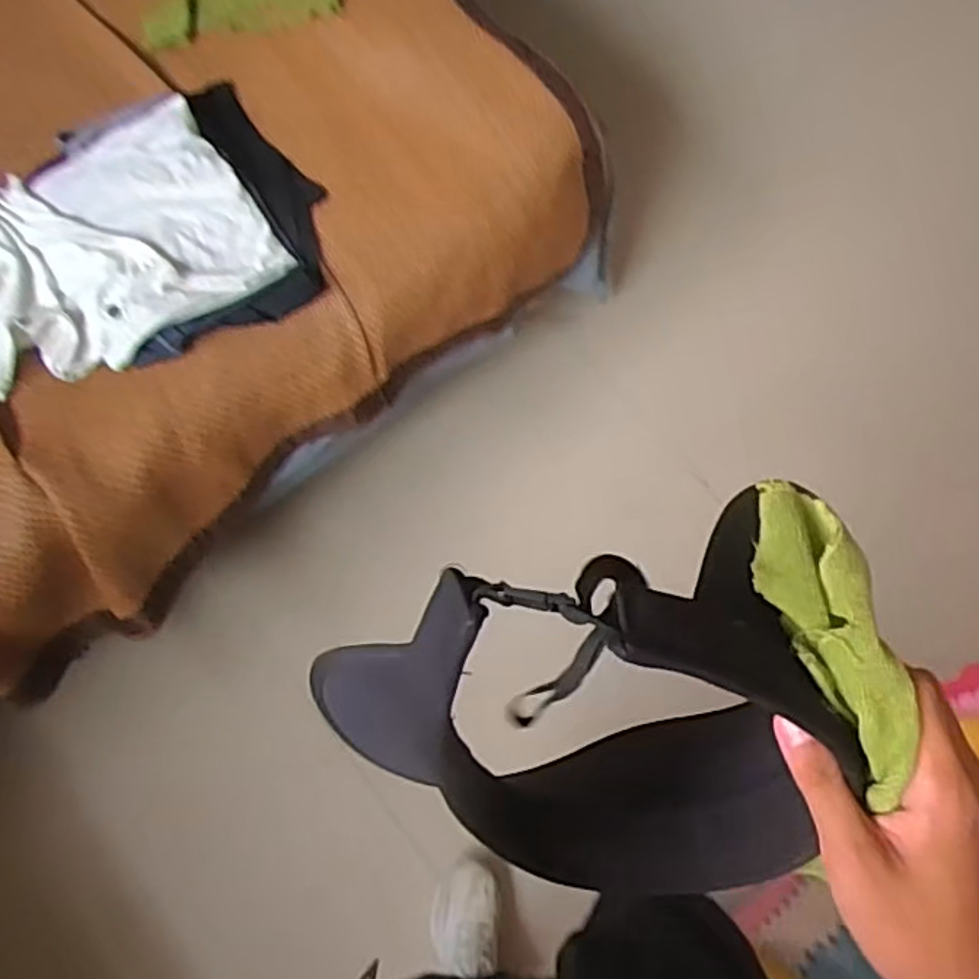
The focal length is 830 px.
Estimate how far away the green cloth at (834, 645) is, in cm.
34.5
